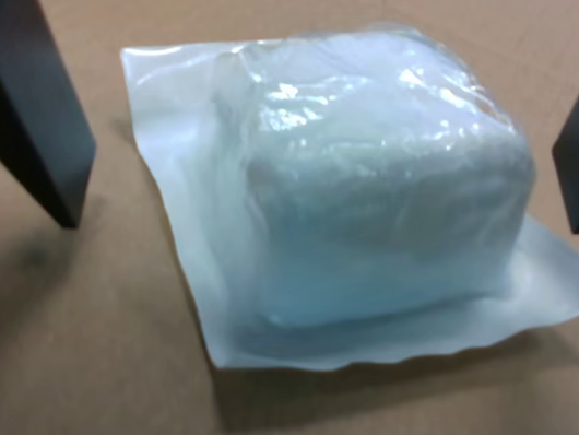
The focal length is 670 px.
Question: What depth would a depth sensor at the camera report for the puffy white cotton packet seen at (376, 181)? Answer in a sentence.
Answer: It's roughly 10 centimeters from the lens.

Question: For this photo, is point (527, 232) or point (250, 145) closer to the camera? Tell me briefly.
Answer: Point (250, 145), I think.

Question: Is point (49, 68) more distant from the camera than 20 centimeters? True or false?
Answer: false

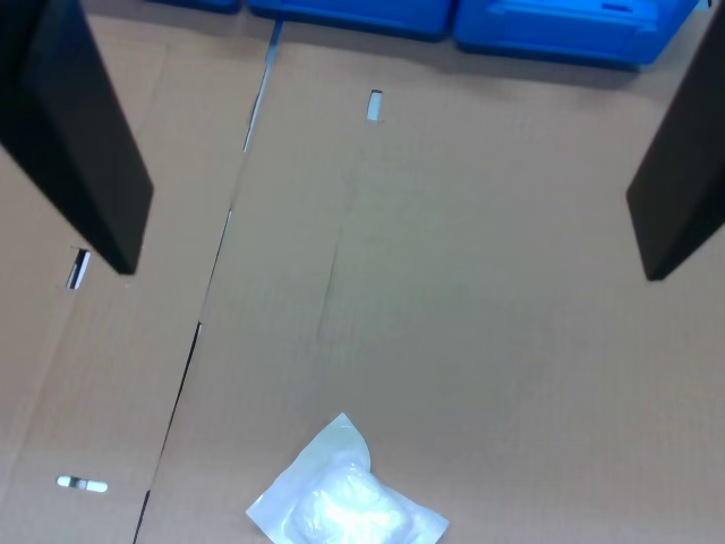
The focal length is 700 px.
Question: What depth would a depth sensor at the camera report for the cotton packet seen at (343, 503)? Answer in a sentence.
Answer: It's roughly 35 centimeters from the lens.

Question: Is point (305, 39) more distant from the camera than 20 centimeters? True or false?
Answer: true

